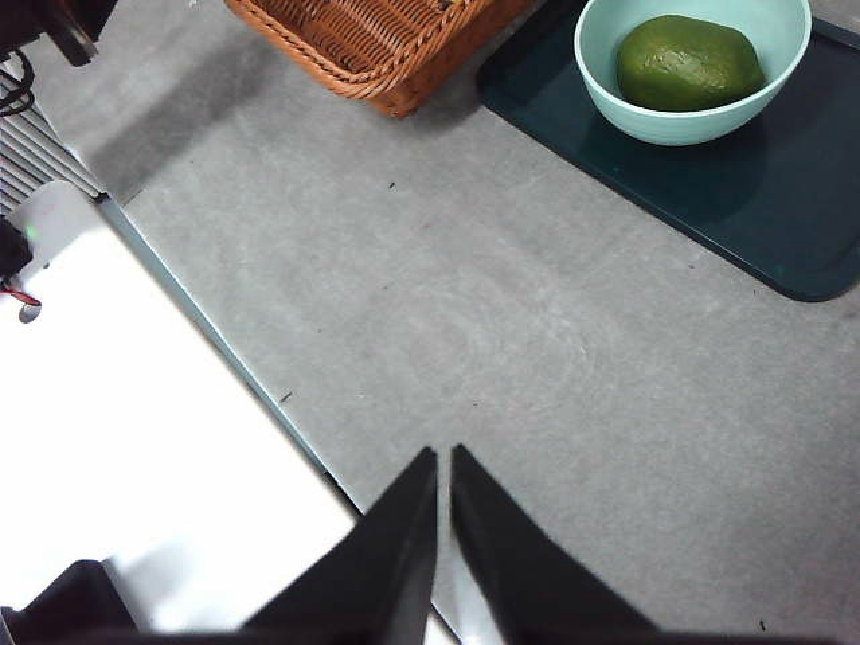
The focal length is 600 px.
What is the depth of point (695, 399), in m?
0.311
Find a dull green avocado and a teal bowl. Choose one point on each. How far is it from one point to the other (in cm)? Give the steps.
Dull green avocado: pixel (688, 63), depth ~ 32.4 cm
Teal bowl: pixel (672, 128), depth ~ 31.8 cm
Difference in the image plane ~ 3.8 cm
Depth difference = 32.4 - 31.8 = 0.6 cm
Distance = sqrt(difference in the image plane**2 + depth difference**2) = sqrt(3.8**2 + 0.6**2) = 3.8 cm
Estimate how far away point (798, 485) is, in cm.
28.5
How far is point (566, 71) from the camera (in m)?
0.407
